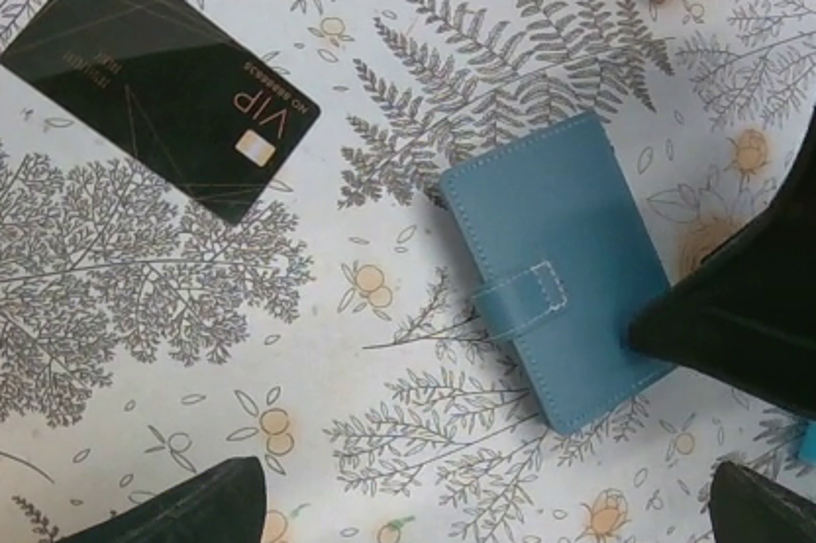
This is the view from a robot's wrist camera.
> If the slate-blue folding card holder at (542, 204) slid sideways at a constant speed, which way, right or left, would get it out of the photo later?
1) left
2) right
1
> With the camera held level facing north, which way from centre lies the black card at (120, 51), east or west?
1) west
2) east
1
